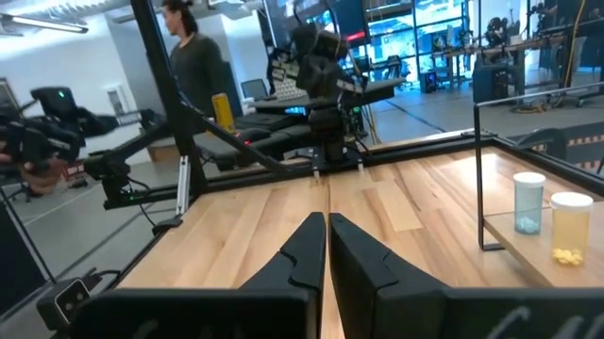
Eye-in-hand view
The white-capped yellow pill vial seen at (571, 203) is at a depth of 25cm.
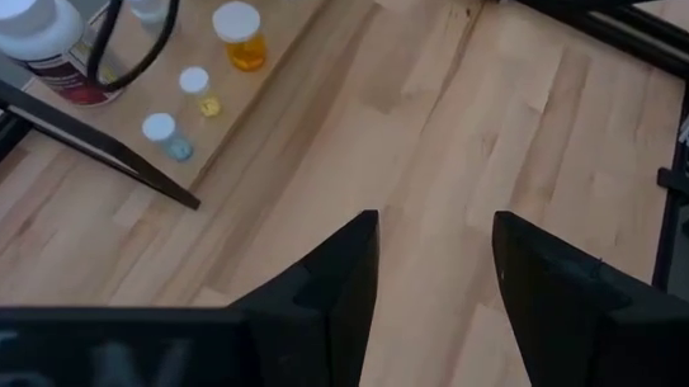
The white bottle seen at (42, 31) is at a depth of 33cm.
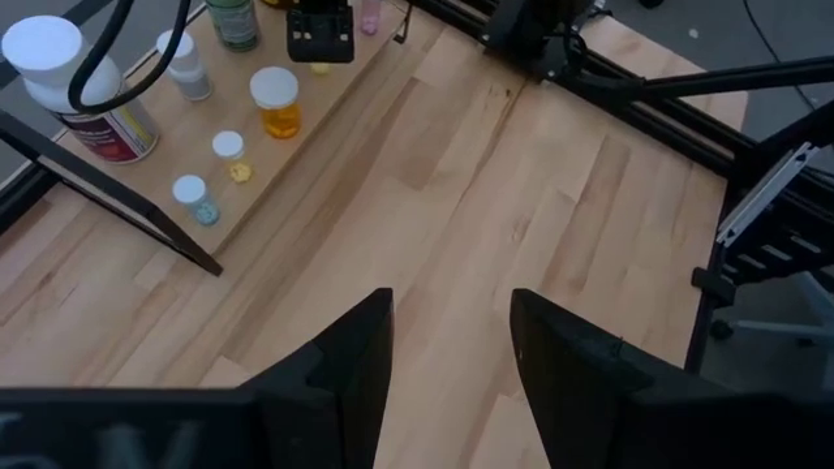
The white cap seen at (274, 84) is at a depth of 41cm.
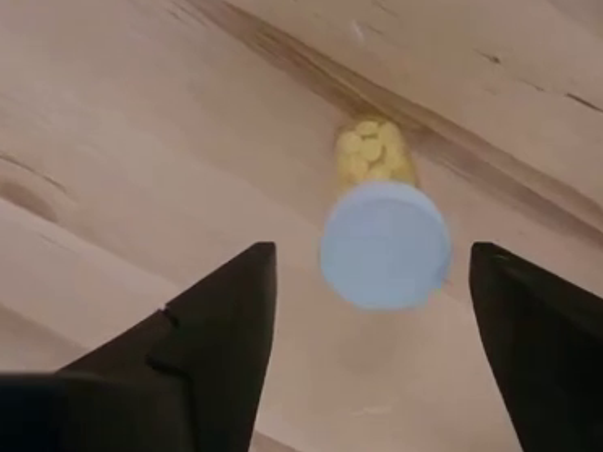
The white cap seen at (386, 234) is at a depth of 10cm.
